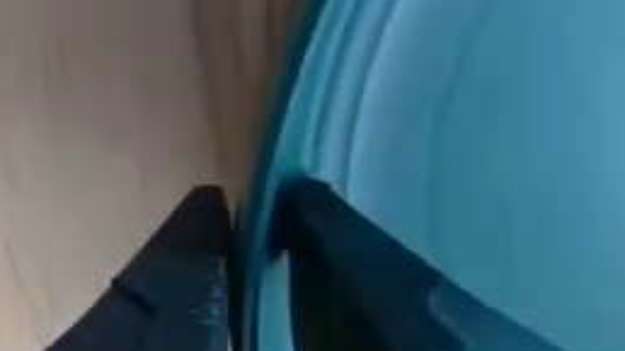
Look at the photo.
Of point (512, 328) and point (330, 71), the camera is farther from point (330, 71).
The estimated depth of point (98, 124) from the camera is 110mm.
Along the camera's viewing axis, point (398, 313) is 73mm out.
In this image, the depth of point (405, 204) is roughly 125mm.
Looking through the camera, point (93, 18) is about 101mm away.
Taking depth into account, point (277, 158) and point (330, 71) are 14mm apart.
Going straight from point (98, 124) to point (93, 18) covers 16mm.
In this image, the depth of point (277, 158) is roughly 110mm.
